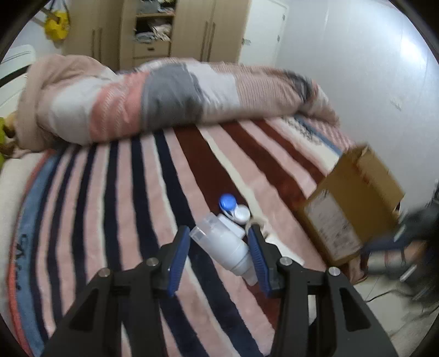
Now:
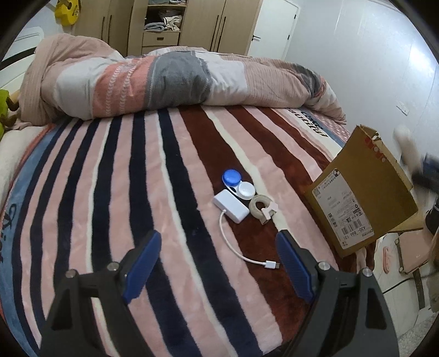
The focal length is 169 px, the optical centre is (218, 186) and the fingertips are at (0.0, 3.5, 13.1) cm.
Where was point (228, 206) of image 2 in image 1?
[226, 230]
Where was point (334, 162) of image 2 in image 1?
[324, 182]
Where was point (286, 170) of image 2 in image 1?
[279, 188]
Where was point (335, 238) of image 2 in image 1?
[327, 251]
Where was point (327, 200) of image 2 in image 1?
[319, 217]
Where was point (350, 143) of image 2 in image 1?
[339, 166]
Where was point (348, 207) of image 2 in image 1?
[338, 223]
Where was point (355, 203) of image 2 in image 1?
[345, 220]
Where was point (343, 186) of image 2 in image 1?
[333, 204]
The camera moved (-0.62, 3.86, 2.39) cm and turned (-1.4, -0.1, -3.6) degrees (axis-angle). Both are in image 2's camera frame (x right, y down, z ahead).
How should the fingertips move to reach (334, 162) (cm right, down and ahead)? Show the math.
Match in image 1: (324, 182)
Lens distortion: too large to triangulate
Estimated depth ≈ 22.5 cm
Right of the camera ≈ 18.7 cm
Down from the camera ≈ -3.9 cm
Offset = (right, down, depth) − fingertips = (18.7, -3.9, 22.5) − (0.0, 3.5, 13.1) = (18.7, -7.4, 9.4) cm
Would the fingertips close on that exact spot? no
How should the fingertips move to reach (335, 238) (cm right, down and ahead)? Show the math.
Match in image 1: (327, 251)
Lens distortion: too large to triangulate
Estimated depth ≈ 24.0 cm
Right of the camera ≈ 21.1 cm
Down from the camera ≈ 9.5 cm
Offset = (right, down, depth) − fingertips = (21.1, 9.5, 24.0) − (0.0, 3.5, 13.1) = (21.1, 6.0, 10.9) cm
Would the fingertips close on that exact spot? no
